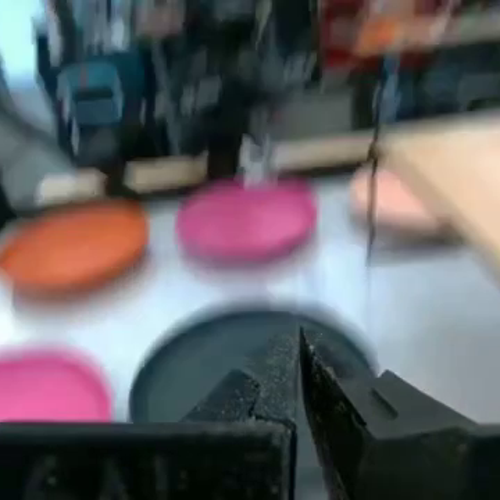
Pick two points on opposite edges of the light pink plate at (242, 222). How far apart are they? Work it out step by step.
Actual size ≈ 17.9 cm
Opposite edges: (177, 222), (314, 222)
Size in pixels = 314 − 177 = 137 px
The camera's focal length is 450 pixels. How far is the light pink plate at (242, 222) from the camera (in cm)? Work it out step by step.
Distance = focal length × actual size / size in pixels = 450 × 17.9 / 137 = 58.8 cm
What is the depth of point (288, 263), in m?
0.518
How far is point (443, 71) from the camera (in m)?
2.589
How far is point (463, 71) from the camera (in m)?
2.638
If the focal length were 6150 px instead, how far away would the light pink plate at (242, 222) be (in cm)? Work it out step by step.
Distance = focal length × actual size / size in pixels = 6150 × 17.9 / 137 = 803.5 cm
